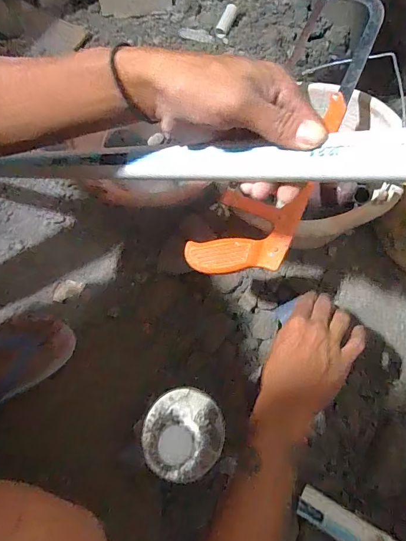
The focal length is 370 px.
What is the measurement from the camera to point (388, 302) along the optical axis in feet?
1.799

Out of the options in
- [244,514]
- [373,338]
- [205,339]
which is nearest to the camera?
[244,514]

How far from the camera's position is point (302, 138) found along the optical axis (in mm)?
226

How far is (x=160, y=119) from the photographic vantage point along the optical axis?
0.258 metres

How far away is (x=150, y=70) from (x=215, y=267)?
0.239 meters

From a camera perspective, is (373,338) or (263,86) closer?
(263,86)

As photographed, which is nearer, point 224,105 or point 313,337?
point 224,105

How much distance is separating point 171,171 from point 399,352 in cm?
43.1

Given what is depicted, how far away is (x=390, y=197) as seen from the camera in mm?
416

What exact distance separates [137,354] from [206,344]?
111 millimetres

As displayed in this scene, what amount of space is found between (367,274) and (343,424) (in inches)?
8.58

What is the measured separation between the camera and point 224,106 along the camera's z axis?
0.726 feet

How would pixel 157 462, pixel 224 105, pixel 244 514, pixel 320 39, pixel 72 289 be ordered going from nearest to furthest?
1. pixel 224 105
2. pixel 244 514
3. pixel 157 462
4. pixel 72 289
5. pixel 320 39

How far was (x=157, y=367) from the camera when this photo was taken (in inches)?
23.62

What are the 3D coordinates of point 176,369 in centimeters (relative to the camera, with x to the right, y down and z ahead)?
(-3.9, 14.9, 59.5)

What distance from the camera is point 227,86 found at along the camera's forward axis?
8.55 inches

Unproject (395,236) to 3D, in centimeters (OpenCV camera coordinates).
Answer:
(29.1, -5.2, 53.6)

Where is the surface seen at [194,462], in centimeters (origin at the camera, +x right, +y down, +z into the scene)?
(-0.8, 22.4, 46.8)

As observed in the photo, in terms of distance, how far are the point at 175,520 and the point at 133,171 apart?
0.446 metres

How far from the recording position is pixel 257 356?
1.880ft

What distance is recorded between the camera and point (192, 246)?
440 millimetres

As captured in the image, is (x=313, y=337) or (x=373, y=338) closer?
(x=313, y=337)

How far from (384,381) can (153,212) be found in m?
0.466
